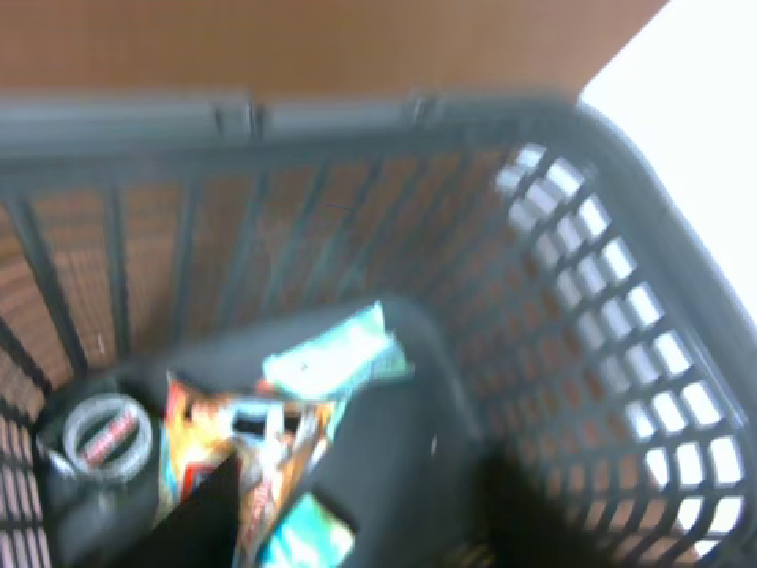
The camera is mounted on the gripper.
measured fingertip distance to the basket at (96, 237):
23 cm
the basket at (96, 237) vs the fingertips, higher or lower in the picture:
higher
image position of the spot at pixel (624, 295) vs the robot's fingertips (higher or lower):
higher
